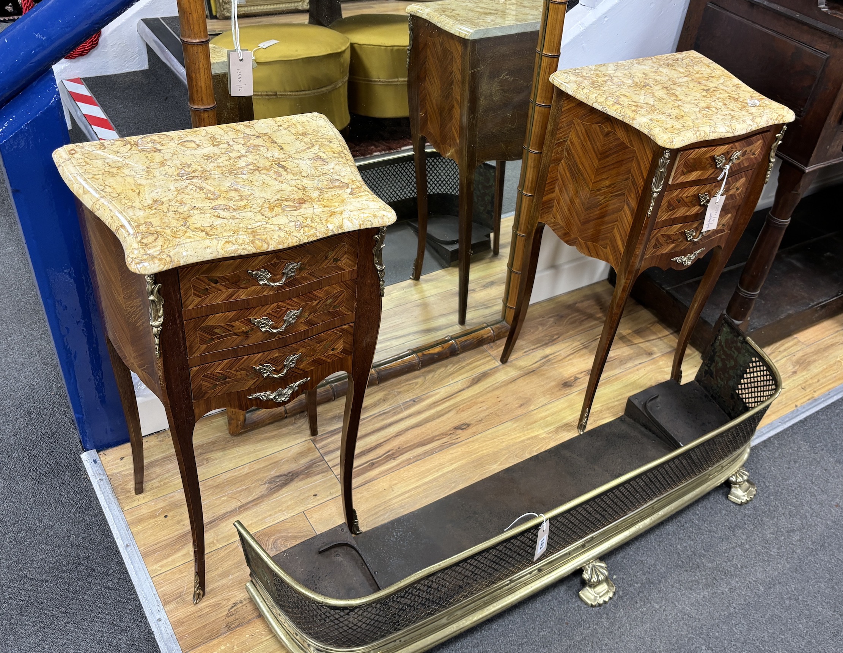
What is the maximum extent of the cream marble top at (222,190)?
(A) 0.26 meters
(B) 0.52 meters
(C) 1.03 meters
B
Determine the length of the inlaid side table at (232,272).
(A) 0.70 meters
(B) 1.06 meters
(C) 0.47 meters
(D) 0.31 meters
A
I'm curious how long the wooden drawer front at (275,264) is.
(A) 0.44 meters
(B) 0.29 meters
B
